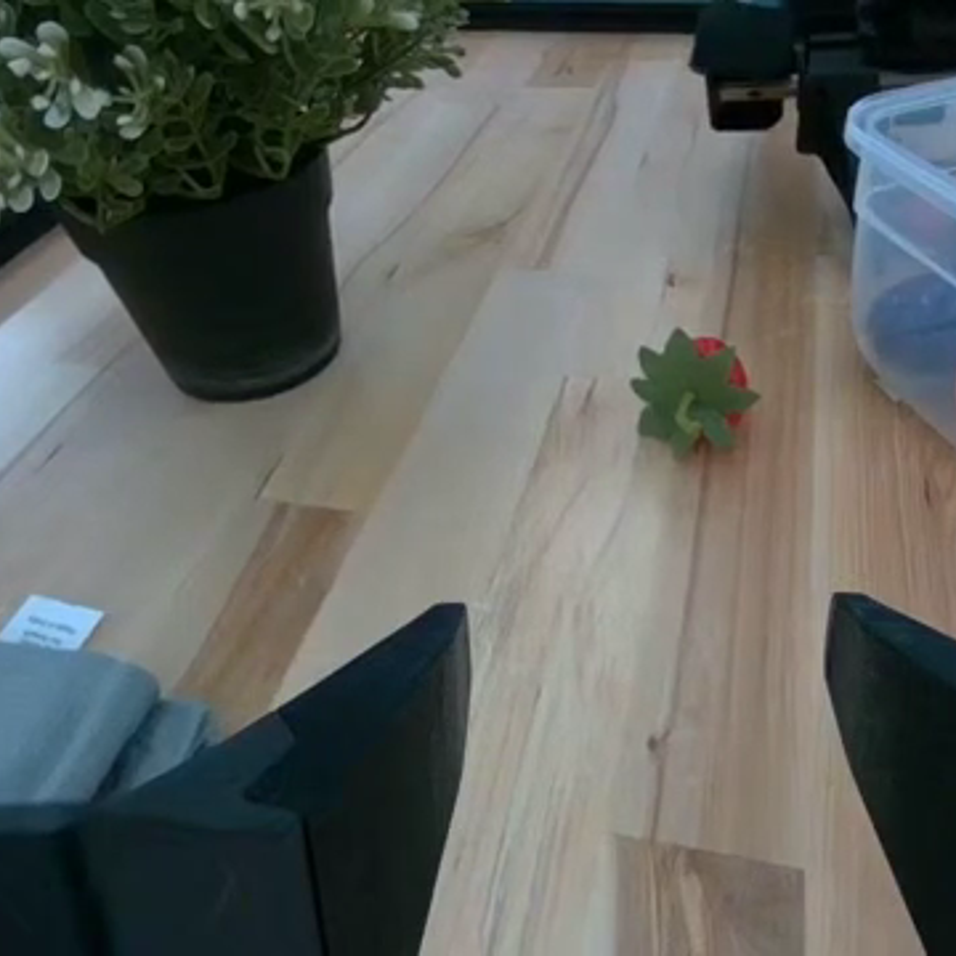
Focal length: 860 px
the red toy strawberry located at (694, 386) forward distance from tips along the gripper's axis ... 16.0 cm
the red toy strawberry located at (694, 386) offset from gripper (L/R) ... right by 2.9 cm
